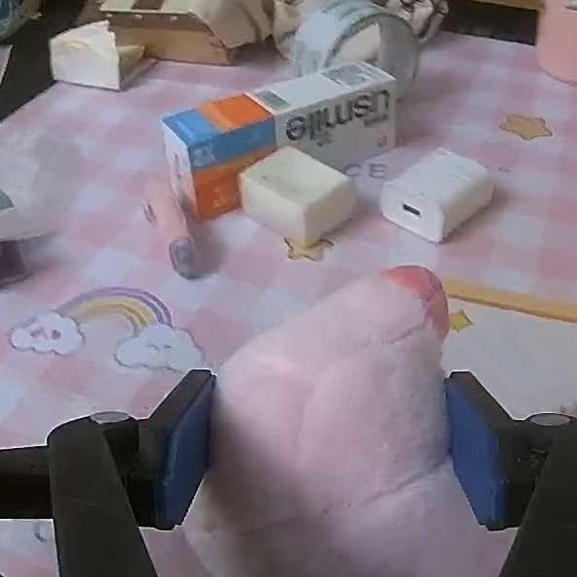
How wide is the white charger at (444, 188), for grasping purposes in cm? 6.1
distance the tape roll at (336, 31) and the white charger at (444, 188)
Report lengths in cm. 14.5
